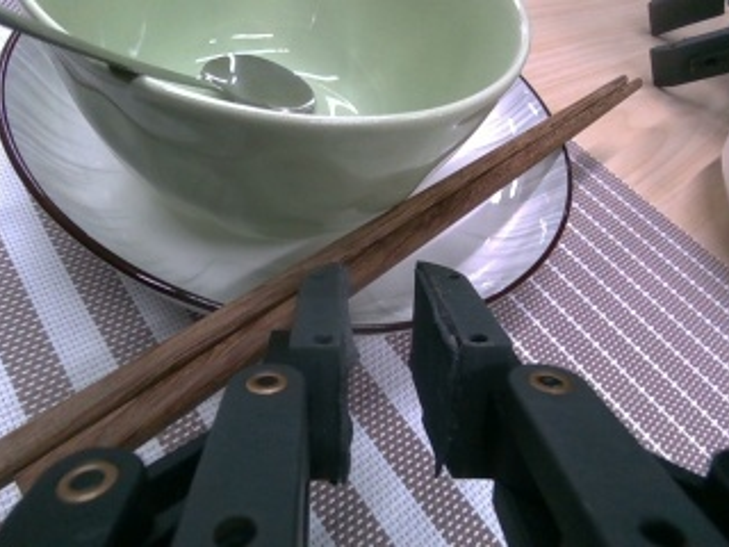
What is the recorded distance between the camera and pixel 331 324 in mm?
78

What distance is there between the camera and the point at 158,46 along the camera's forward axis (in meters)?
0.151

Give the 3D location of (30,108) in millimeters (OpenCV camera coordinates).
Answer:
(-94, -46, 131)

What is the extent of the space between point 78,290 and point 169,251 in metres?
0.027

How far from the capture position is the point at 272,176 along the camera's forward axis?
0.100m

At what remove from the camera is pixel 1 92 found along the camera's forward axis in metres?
0.123

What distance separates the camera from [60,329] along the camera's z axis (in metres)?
0.125

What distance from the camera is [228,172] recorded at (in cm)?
9.9

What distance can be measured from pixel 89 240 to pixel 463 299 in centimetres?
8.2

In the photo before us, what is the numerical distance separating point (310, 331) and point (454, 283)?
32 mm

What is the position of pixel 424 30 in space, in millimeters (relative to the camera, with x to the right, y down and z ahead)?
(20, -80, 162)

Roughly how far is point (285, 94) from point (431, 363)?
12.1 cm

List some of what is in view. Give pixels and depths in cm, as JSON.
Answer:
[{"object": "smooth green bowl", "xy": [306, 126], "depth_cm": 8.7}, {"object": "metal spoon", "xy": [249, 78], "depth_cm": 16.6}, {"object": "woven striped mat", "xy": [648, 331], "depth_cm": 18.1}, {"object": "glossy white plate", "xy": [520, 233], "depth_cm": 16.1}]

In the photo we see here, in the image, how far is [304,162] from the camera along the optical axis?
9.7 centimetres

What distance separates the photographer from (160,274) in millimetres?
125

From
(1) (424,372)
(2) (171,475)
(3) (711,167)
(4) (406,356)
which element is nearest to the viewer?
(2) (171,475)

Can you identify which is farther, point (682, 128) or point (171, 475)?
point (682, 128)

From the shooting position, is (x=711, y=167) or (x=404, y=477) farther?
(x=711, y=167)
